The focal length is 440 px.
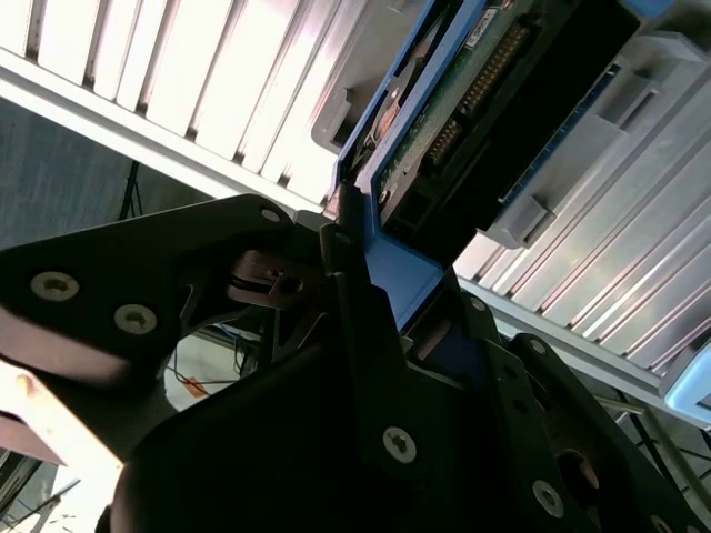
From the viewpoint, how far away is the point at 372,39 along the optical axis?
30.3cm

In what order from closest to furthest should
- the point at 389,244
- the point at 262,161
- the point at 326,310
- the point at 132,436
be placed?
the point at 132,436 < the point at 326,310 < the point at 389,244 < the point at 262,161

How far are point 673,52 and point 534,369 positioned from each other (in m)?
0.292

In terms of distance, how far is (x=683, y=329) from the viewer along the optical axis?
1.453 feet

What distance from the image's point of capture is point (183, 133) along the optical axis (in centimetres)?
34.3

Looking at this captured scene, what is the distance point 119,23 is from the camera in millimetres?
303

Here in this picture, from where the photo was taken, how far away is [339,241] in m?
0.112

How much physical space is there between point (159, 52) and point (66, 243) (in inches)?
11.59

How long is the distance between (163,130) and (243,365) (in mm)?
1031

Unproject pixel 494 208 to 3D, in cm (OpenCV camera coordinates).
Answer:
(3.8, -1.5, 11.8)

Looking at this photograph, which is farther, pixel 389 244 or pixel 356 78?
pixel 356 78

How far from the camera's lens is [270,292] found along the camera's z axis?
4.23 inches

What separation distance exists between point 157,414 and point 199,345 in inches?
54.15

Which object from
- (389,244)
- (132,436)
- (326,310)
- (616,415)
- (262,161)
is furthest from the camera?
(616,415)

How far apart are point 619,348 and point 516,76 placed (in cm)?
44.8

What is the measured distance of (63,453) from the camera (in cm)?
6.8

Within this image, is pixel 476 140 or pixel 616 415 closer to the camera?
pixel 476 140

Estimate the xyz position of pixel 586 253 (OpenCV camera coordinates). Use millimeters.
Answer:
(211, -9, 398)

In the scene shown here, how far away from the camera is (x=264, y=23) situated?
0.303 meters

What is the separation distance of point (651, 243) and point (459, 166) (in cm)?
36.8

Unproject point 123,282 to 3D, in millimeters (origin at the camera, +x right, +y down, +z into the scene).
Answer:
(-39, 3, 74)

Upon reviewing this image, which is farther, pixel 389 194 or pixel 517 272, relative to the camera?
pixel 517 272

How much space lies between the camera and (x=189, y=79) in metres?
0.322
